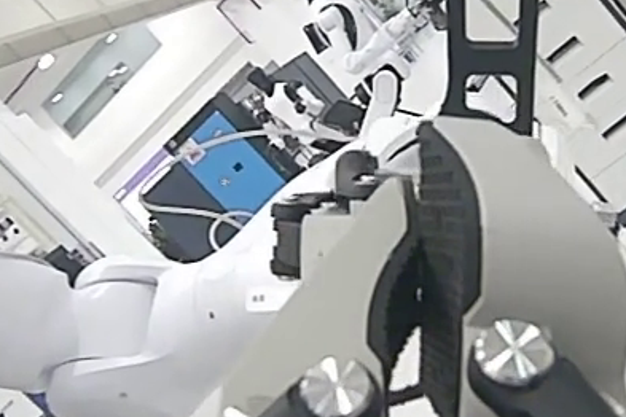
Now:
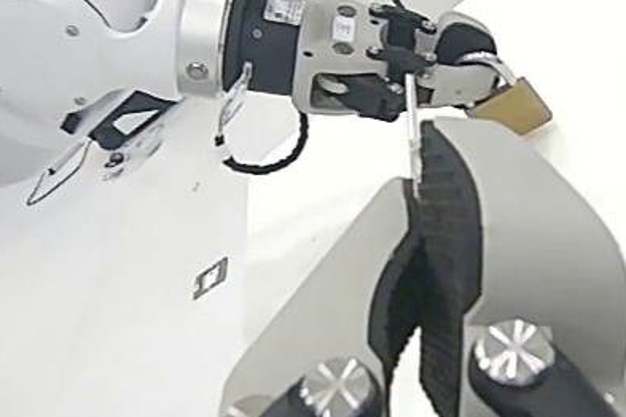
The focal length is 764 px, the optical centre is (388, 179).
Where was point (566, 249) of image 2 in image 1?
moved
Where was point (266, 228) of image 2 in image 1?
out of view
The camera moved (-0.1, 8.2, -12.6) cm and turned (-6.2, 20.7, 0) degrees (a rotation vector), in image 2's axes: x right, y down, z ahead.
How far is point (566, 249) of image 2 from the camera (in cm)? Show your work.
Match in image 1: it moved, so can't triangulate
Depth ≈ 10.3 cm
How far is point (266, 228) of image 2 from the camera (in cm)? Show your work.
Match in image 1: out of view, so can't triangulate
Depth ≈ 64.0 cm
